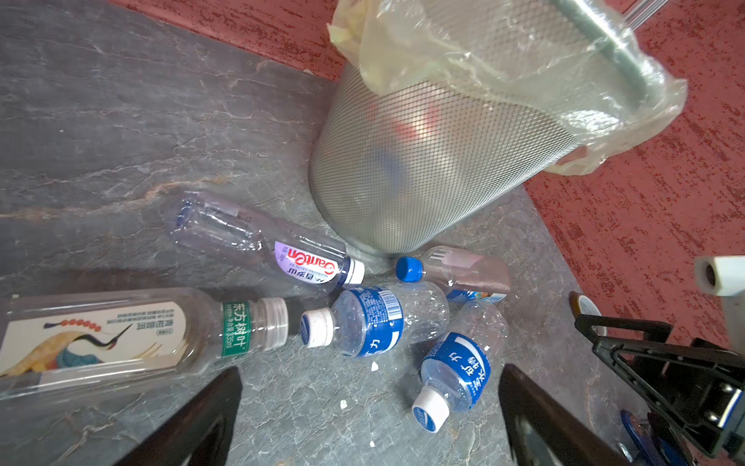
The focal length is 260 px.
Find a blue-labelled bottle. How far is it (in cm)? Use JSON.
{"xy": [456, 366], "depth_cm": 26.7}
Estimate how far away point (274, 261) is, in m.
0.242
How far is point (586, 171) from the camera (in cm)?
25.8
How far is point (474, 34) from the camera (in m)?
0.144
